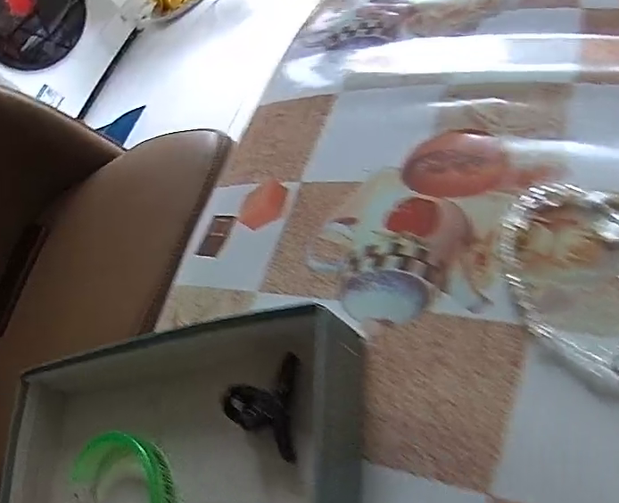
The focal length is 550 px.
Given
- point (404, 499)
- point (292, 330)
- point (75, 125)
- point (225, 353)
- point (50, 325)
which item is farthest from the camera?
point (75, 125)

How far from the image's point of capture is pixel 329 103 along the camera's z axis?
1.031ft

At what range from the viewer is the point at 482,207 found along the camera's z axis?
0.744 feet

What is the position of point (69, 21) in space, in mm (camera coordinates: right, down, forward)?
(-996, -998, 1988)

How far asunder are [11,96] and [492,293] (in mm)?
717

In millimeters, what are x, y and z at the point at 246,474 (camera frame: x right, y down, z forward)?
(-28, 92, 215)

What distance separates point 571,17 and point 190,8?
7.035ft

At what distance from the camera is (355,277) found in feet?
0.80

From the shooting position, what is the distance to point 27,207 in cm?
77.0

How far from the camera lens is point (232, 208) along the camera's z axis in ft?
1.02

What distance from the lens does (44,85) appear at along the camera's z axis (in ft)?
6.39

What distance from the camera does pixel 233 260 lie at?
0.953 feet

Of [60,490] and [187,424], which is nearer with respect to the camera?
[187,424]

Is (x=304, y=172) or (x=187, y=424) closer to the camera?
(x=187, y=424)

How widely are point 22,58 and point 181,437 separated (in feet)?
7.00

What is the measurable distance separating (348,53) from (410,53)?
0.148 ft

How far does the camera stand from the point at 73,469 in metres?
0.28

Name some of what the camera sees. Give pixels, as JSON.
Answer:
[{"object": "silver chain bracelet", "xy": [577, 288]}]
